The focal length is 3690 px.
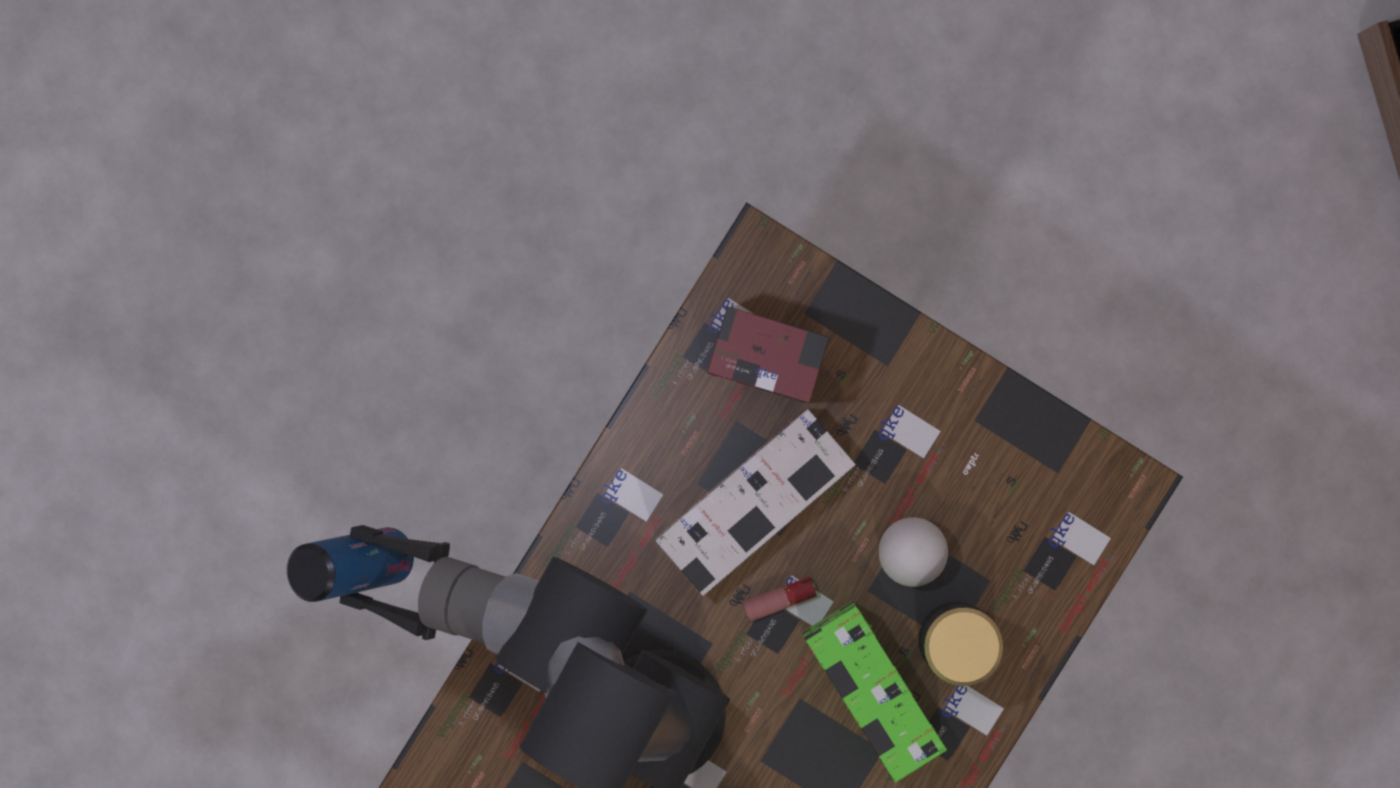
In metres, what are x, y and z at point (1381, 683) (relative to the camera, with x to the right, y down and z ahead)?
(0.814, 0.346, 4.411)

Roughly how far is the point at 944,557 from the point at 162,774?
4.157ft

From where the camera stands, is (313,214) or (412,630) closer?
(412,630)

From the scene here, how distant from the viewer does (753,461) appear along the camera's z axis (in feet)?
11.556

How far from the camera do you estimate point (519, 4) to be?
4.410 meters

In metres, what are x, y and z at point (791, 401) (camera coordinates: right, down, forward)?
(0.089, 0.007, 3.594)

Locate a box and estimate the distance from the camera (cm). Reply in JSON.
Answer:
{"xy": [768, 355], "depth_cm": 342.8}

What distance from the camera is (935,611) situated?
3555mm

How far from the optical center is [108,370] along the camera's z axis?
14.470 ft

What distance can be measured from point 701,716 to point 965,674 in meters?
0.253

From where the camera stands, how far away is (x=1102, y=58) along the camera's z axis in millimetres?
4410

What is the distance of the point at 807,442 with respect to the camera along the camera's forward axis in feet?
11.556

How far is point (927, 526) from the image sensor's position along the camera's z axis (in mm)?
3543

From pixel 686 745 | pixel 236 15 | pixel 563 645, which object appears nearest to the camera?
pixel 563 645

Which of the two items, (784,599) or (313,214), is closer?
(784,599)

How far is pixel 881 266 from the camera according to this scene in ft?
14.470

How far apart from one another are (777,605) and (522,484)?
88.9cm

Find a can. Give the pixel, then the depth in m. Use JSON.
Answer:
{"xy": [960, 643], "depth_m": 3.484}

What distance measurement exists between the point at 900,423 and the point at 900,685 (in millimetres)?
263
